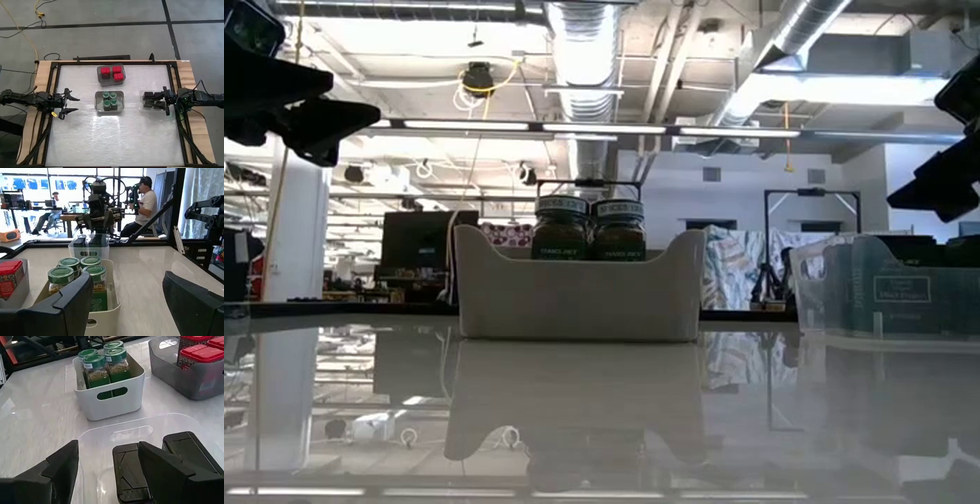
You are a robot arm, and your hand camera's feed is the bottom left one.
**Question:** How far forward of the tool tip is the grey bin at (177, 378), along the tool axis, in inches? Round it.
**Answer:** Looks like 10 in.

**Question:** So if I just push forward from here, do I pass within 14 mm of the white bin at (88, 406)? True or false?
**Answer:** false

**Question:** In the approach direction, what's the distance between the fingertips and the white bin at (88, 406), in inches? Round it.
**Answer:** The white bin at (88, 406) is 8 in ahead.

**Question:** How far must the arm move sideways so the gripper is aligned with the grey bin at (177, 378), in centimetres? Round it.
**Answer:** Close to 17 cm right.

